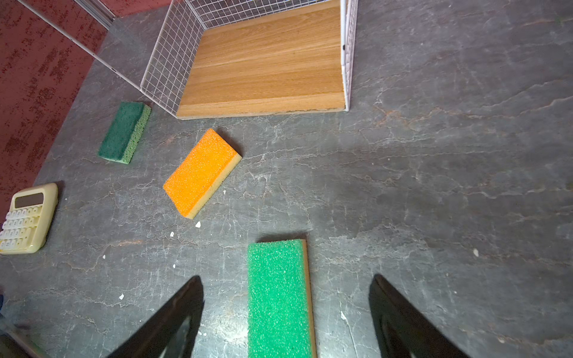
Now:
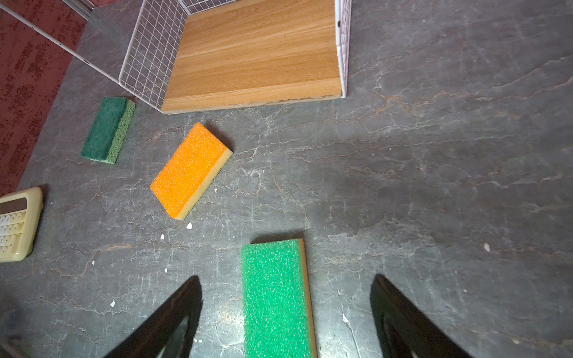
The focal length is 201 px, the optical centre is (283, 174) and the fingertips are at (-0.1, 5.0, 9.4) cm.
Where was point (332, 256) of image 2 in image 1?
[333, 257]
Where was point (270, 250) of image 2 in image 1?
[275, 248]
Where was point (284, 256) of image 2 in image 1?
[287, 254]
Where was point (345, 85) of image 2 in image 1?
[348, 99]
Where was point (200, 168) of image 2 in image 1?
[211, 171]
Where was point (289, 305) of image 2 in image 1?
[291, 300]
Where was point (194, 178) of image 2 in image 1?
[205, 180]
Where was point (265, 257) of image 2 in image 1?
[269, 255]
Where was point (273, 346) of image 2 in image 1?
[275, 339]
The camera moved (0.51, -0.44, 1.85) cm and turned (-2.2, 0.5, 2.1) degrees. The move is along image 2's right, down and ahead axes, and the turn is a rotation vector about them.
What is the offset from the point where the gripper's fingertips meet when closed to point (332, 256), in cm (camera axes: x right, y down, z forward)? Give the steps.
In image 1: (333, 257)
Lens distortion: small
Without the rotation = (333, 257) rotated by (2.2, -0.5, -2.1) degrees = (333, 246)
Disparity in y = 246 − 256 = -10 px
Pixels from centre = 246 − 174 = 72 px
Depth = (focal length × move down − pixels from centre × move ahead) / disparity = (201 × (-0.44) − 72 × 1.85) / (-10) = (-88.44 − 133.2) / (-10) = -221.64 / (-10) = 22.2 cm
Right of the camera ≈ 5.5 cm
Down from the camera ≈ 8.5 cm
Offset = (right, down, depth) − fingertips = (5.5, 8.5, 22.2) − (-0.1, 5.0, 9.4) = (5.6, 3.5, 12.8) cm
Between the fingers? no
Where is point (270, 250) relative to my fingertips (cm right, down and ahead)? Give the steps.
In image 1: (275, 248)
Lens distortion: small
Without the rotation = (275, 248) rotated by (2.2, -0.5, -2.1) degrees = (276, 240)
Disparity in y = 240 − 250 = -10 px
Pixels from centre = 240 − 174 = 66 px
Depth = (focal length × move down − pixels from centre × move ahead) / disparity = (201 × (-0.44) − 66 × 1.85) / (-10) = (-88.44 − 122.1) / (-10) = -210.54 / (-10) = 21.1 cm
Right of the camera ≈ -1.3 cm
Down from the camera ≈ 7.4 cm
Offset = (right, down, depth) − fingertips = (-1.3, 7.4, 21.1) − (-0.1, 5.0, 9.4) = (-1.2, 2.4, 11.7) cm
Between the fingers? no
